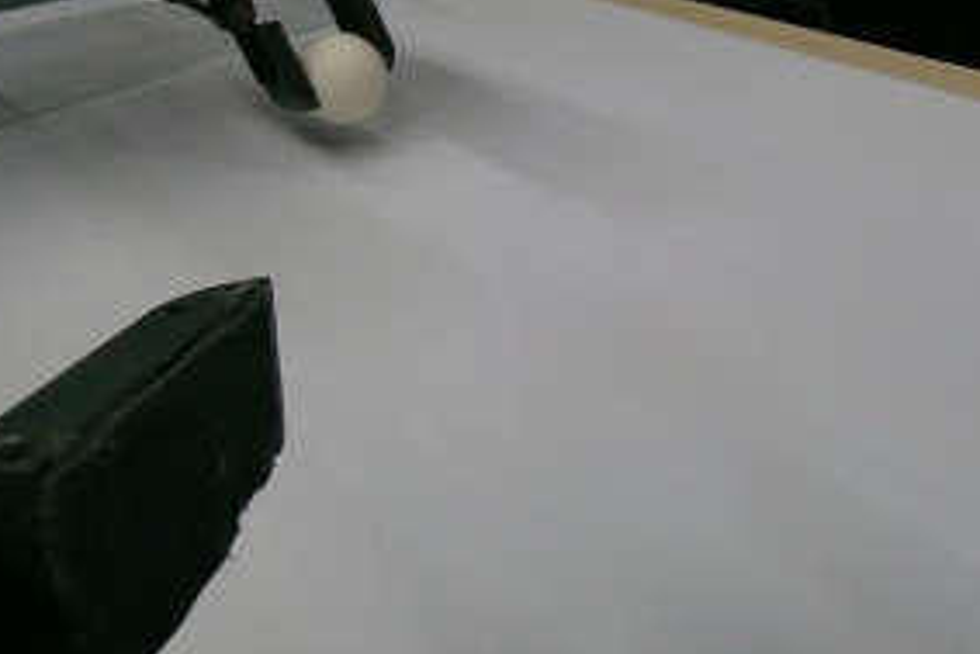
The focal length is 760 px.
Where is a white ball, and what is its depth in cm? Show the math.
Pixel: (344, 64)
Edges: (333, 37), (363, 118)
Apparent size = sqrt((363 - 333)^2 + (118 - 37)^2) = 86 px
Real size ≈ 3.7 cm
Depth = focal length * real size / apparent size = 760 * 3.7 / 86 = 32.7 cm
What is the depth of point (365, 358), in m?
0.242
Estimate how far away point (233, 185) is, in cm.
33.3
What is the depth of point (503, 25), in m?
0.495
